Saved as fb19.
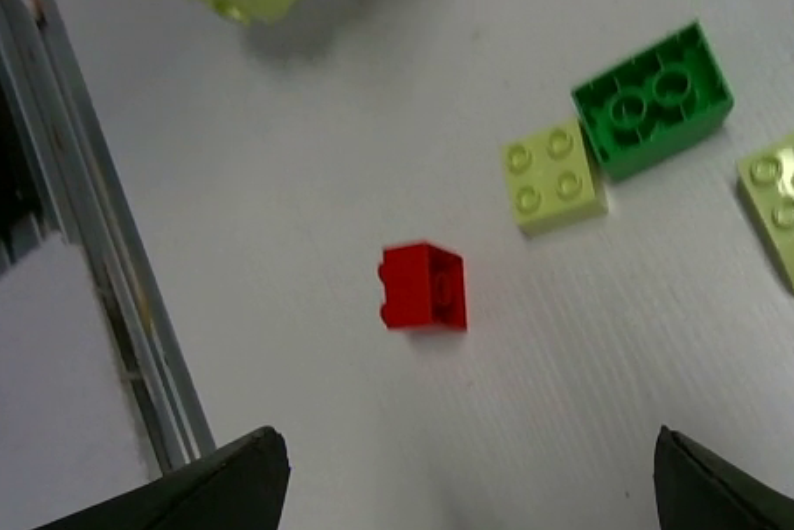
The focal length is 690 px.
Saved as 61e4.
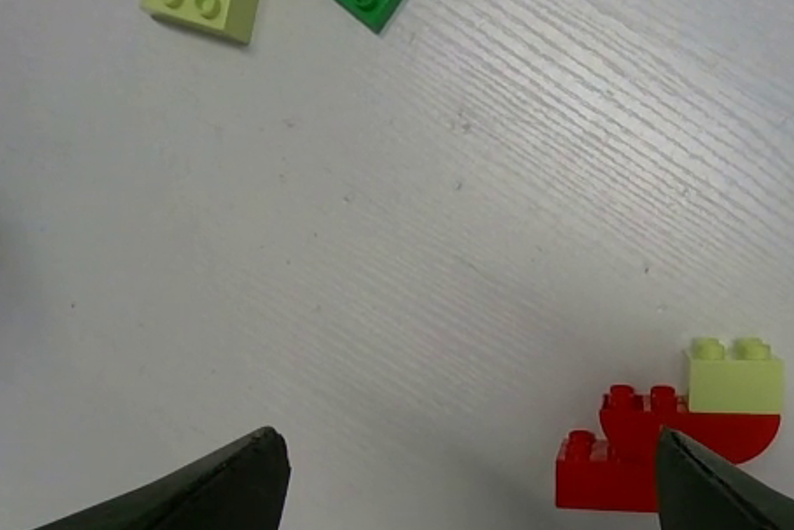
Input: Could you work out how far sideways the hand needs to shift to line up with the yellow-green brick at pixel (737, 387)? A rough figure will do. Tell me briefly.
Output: From here, 9cm right.
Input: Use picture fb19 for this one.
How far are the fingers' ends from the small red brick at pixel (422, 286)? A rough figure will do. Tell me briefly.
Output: Roughly 12cm.
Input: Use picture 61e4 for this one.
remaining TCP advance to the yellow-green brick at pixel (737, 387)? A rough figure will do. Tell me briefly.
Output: Approximately 7cm.
